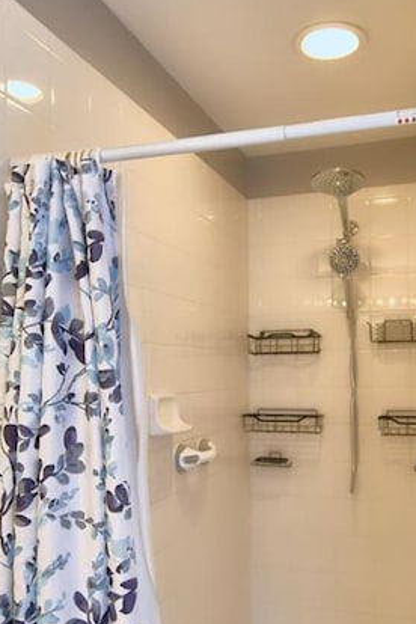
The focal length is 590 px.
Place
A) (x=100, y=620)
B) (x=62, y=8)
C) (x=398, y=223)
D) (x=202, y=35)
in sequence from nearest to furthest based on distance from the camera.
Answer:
(x=100, y=620) < (x=62, y=8) < (x=202, y=35) < (x=398, y=223)

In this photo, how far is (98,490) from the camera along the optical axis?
104 cm

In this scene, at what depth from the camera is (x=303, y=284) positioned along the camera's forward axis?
2.55 meters

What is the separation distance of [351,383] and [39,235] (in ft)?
5.27

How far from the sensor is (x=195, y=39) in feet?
6.07

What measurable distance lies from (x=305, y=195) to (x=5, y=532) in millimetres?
1941

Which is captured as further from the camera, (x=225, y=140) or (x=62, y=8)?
(x=62, y=8)

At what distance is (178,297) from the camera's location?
1931mm

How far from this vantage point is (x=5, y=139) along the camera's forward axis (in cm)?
127

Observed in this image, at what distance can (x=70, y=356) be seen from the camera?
1105mm

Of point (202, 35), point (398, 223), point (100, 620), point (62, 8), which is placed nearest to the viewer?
point (100, 620)

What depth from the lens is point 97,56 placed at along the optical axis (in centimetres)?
164

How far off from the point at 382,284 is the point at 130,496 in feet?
5.41

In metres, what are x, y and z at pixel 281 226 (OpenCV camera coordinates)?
(0.33, -0.36, 2.62)

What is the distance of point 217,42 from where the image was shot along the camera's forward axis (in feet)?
6.10

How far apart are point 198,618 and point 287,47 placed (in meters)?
1.86

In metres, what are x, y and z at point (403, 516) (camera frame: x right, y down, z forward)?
(0.79, 0.83, 2.28)

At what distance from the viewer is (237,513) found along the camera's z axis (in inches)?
92.6

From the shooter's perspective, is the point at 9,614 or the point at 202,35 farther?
the point at 202,35

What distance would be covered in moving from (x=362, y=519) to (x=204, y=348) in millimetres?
998

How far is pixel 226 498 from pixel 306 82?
1539 millimetres

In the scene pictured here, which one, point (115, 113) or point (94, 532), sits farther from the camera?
point (115, 113)

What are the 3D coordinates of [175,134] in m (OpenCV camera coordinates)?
(-0.10, -0.59, 2.09)
